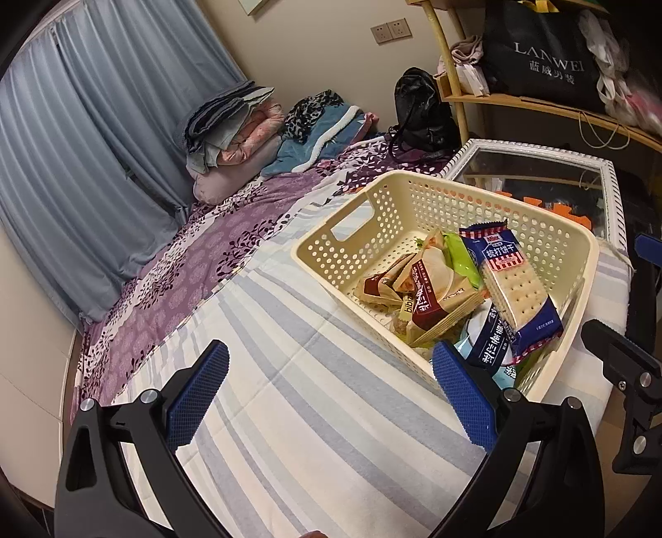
> Could you estimate how far the point at <498, 200> is from the camera?
a: 4.4 inches
b: 16.7 inches
c: 8.6 inches
d: 2.3 inches
c: 8.6 inches
> how far away is the point at <473, 351> from the camera in this shot
a: 9.7 inches
b: 6.1 inches
b: 6.1 inches
> How far is the point at <371, 345> from me, looking through this camera?
a: 32.0 inches
b: 16.0 inches
c: 22.7 inches
d: 11.4 inches
d: 11.4 inches
> I'd like the distance from the camera to the point at <238, 231>.
a: 37.1 inches
b: 78.6 inches
a: 37.1 inches
> How much distance separates the camera from the point at <350, 75>?
a: 38.0 inches
b: 76.7 inches
c: 155.0 inches
a: 38.0 inches
> Looking at this photo, what's the depth of the point at <359, 468>?
a: 13.0 inches
b: 7.6 inches
b: 7.6 inches
> distance from camera to the point at <417, 480>?
a: 3.2 inches
b: 6.4 inches
c: 0.8 inches
d: 1.6 inches
b: 6.4 inches
